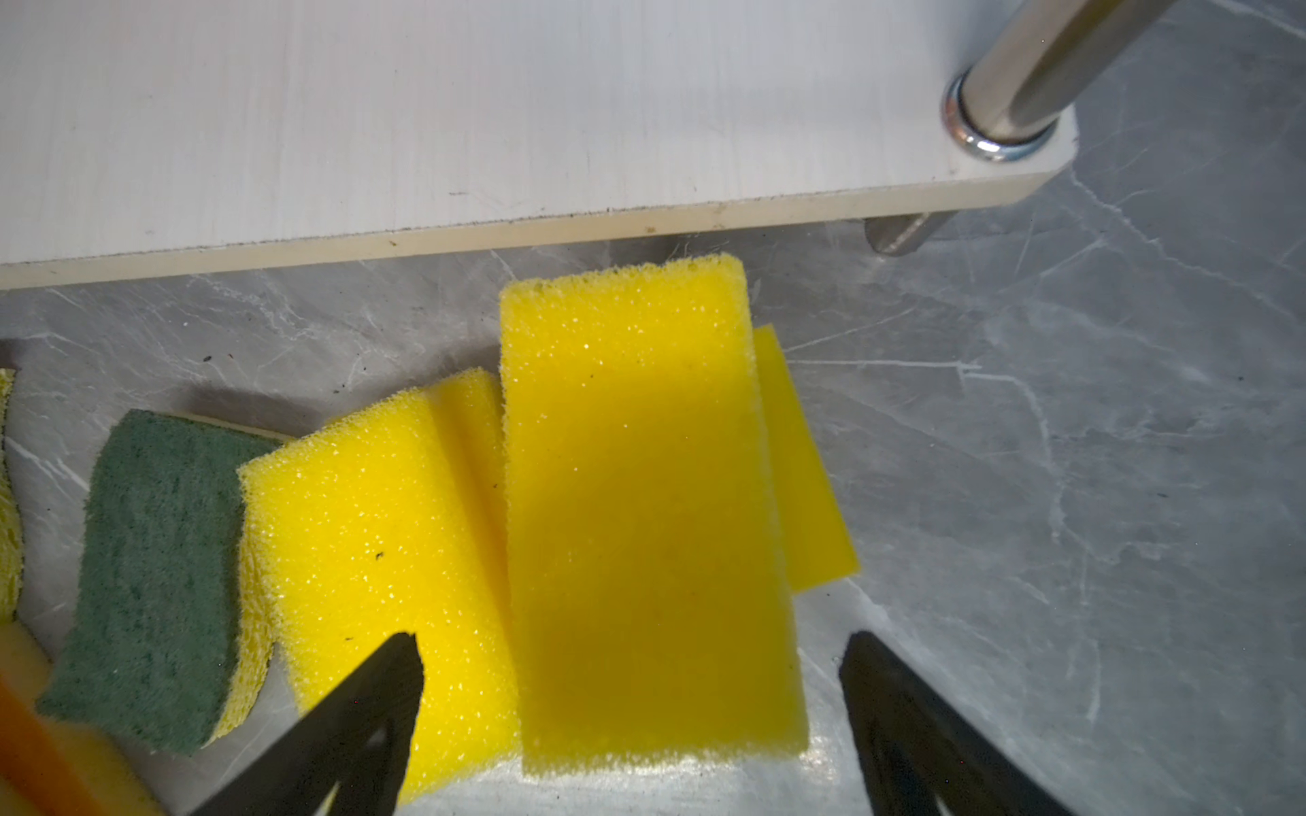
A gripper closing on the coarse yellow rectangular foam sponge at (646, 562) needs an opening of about 6 centimetres.
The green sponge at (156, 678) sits 17 centimetres from the camera.
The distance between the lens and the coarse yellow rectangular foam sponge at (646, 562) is 11 centimetres.
